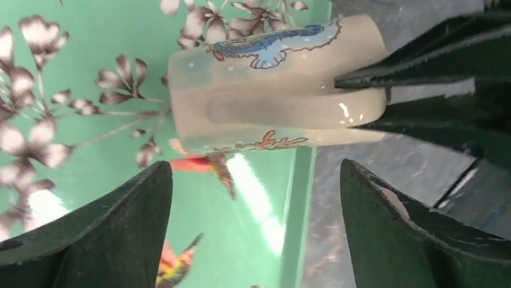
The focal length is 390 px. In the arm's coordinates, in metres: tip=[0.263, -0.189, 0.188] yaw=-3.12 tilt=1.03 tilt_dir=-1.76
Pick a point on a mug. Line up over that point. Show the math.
Mug: pixel (257, 101)
Spot straight below the gripper: (185, 165)
Gap right in the image ≈ 0.026 m
Gap up in the image ≈ 0.037 m
Image right, in the arm's axes = (cos(yaw), sin(yaw)) = (cos(-3.12), sin(-3.12)) = (-1.000, -0.022)
Image up, in the arm's axes = (-sin(yaw), cos(yaw)) = (0.022, -1.000)
Move = gap right · image right + gap up · image up = 0.026 · (-1.000, -0.022) + 0.037 · (0.022, -1.000) = (-0.025, -0.038) m
Goal = tip + move = (0.263, -0.189) + (-0.025, -0.038) = (0.238, -0.227) m
Distance to move = √((-0.025)² + (-0.038)²) = 0.045 m
Lined up before moving (within 0.02 m)? 0.045 ≥ 0.02, so no
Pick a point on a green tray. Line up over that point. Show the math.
Green tray: pixel (14, 133)
Spot straight below the gripper: (185, 165)
Gap right in the image ≈ -0.121 m
Gap up in the image ≈ 0.024 m
Image right, in the arm's axes = (cos(yaw), sin(yaw)) = (cos(-3.12), sin(-3.12)) = (-1.000, -0.022)
Image up, in the arm's axes = (-sin(yaw), cos(yaw)) = (0.022, -1.000)
Move = gap right · image right + gap up · image up = -0.121 · (-1.000, -0.022) + 0.024 · (0.022, -1.000) = (0.122, -0.021) m
Goal = tip + move = (0.263, -0.189) + (0.122, -0.021) = (0.385, -0.210) m
Distance to move = √(0.122² + (-0.021)²) = 0.124 m
Lined up before moving (within 0.02 m)? 0.124 ≥ 0.02, so no
